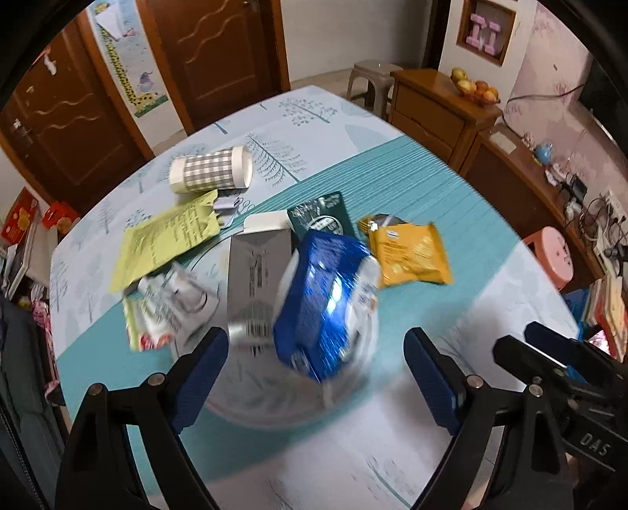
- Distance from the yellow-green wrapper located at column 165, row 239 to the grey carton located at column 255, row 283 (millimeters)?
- 115 millimeters
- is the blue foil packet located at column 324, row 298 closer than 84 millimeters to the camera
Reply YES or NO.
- NO
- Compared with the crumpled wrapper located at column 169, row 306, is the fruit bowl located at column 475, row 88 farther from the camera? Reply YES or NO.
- YES
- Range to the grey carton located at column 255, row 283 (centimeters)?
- 19.9 centimeters
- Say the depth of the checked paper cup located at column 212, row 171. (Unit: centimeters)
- 23.0 centimeters
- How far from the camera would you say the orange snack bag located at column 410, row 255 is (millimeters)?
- 206 millimeters
